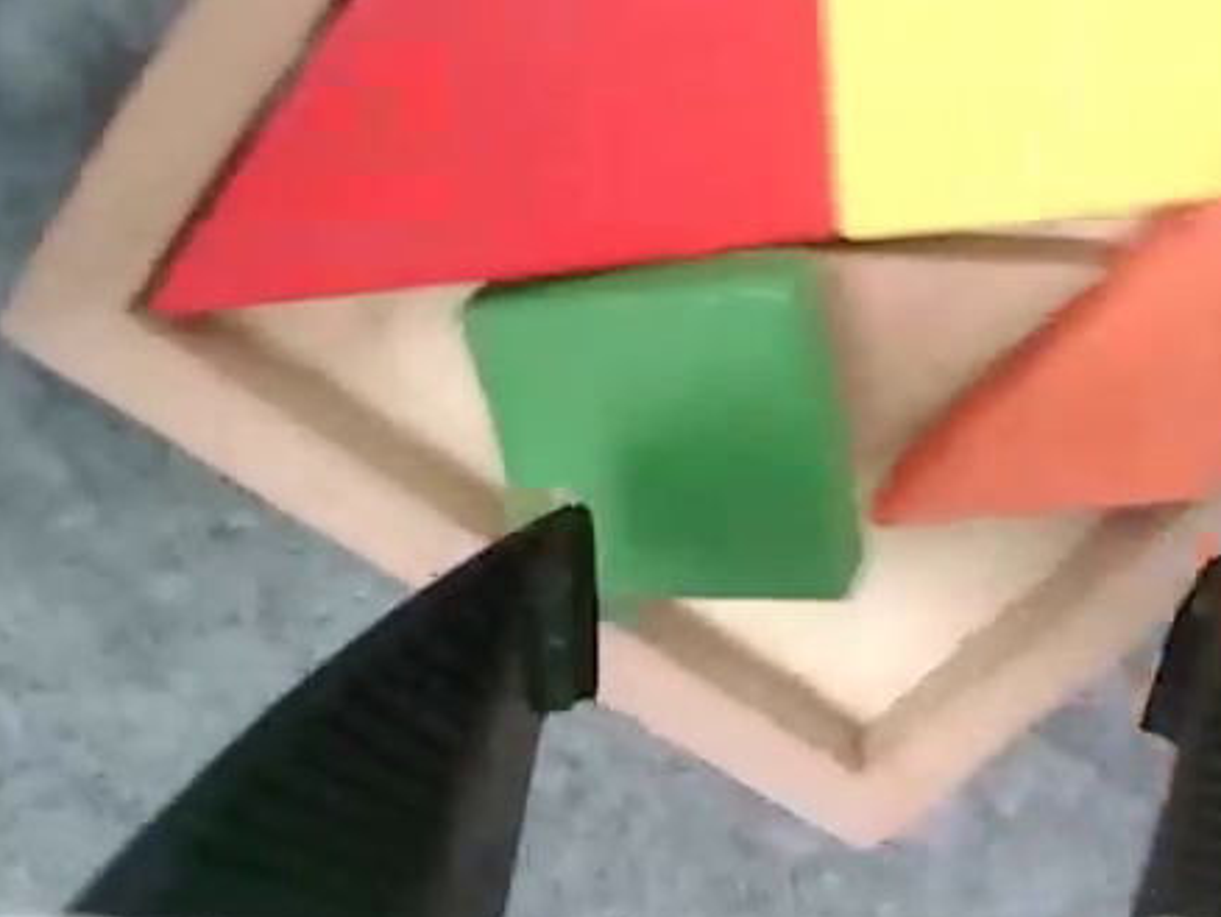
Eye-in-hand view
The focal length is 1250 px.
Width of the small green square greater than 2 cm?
yep
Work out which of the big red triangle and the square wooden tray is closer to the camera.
the big red triangle
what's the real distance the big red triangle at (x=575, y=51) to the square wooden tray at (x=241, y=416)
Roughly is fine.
6 cm
